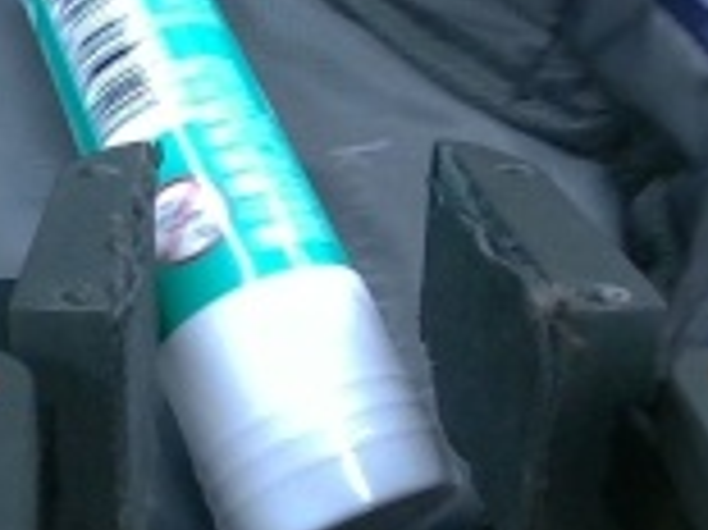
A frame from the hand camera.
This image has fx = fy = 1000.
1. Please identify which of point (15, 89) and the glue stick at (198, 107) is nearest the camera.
glue stick at (198, 107)
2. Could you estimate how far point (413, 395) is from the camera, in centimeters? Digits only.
9.4
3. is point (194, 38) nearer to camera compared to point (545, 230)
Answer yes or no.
No.
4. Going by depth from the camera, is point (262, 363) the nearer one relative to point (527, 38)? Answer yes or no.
Yes.
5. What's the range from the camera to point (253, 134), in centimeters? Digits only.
9.9
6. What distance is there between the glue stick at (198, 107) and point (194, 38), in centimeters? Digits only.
1.1
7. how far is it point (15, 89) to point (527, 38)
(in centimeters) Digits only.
7.7
